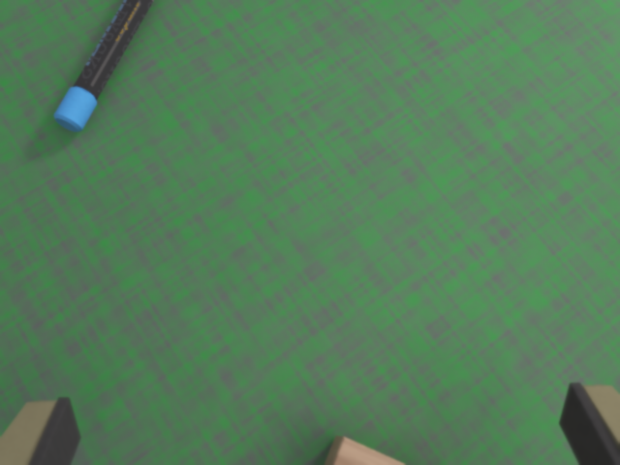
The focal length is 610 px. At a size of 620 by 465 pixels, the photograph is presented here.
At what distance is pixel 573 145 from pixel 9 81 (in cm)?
19.8

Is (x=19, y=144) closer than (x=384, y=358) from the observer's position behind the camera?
No

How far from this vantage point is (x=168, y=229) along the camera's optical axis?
7.81 inches

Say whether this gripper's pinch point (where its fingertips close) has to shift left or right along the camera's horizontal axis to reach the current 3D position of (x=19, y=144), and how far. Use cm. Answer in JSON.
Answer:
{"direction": "left", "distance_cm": 10.1}

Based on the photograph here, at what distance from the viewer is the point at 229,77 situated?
0.216 meters

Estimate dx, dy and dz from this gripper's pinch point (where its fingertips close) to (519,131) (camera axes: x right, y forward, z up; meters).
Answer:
(0.070, 0.077, 0.074)

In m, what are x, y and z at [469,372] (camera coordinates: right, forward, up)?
(0.049, 0.185, -0.043)

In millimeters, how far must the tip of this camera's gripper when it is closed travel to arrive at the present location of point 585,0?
187

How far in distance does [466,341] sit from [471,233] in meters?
0.035

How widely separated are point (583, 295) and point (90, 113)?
0.173 meters

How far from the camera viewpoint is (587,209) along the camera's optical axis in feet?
0.663

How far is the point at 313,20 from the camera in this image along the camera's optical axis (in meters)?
0.224

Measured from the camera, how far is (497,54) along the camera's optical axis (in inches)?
8.67

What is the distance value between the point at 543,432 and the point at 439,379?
34mm

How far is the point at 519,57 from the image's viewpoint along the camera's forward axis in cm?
22.0

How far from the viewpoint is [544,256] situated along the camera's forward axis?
19.7 cm

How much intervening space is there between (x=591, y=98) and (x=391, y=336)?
4.41 inches

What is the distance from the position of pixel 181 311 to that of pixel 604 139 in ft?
0.505

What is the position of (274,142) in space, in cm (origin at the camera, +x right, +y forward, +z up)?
(-1.2, 20.8, 3.1)

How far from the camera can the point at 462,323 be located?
0.623 feet

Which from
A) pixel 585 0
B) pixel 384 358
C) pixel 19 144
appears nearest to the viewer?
pixel 384 358

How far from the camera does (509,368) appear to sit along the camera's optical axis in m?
0.186

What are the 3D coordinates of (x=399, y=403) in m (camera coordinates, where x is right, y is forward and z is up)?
(0.027, 0.182, -0.051)

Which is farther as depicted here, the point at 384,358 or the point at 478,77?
the point at 478,77

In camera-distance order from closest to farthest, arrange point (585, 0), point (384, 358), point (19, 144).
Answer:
point (384, 358)
point (19, 144)
point (585, 0)
